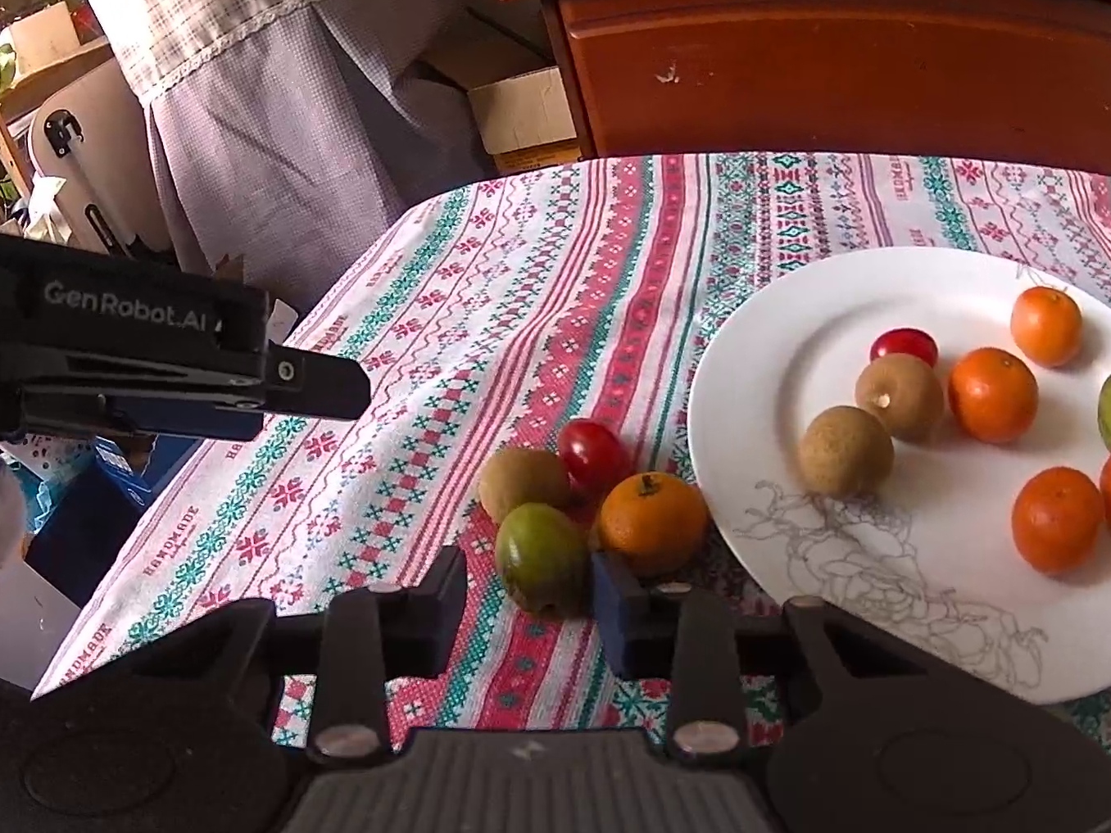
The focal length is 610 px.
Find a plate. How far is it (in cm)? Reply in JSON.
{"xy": [923, 560], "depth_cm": 14.1}
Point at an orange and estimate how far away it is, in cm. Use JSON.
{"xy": [991, 387], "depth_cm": 14.8}
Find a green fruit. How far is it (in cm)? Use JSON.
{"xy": [541, 553], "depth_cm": 16.2}
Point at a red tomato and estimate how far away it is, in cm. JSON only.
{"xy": [591, 453], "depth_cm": 19.5}
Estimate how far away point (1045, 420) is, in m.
0.155
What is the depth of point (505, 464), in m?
0.191
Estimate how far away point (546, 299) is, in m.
0.301
